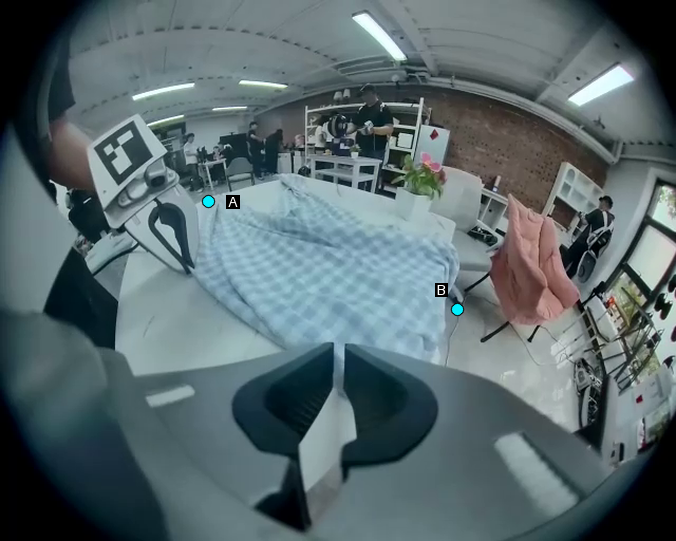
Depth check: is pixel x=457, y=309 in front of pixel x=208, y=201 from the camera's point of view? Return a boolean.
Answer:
False
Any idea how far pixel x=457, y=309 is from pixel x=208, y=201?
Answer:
Around 1.599 meters.
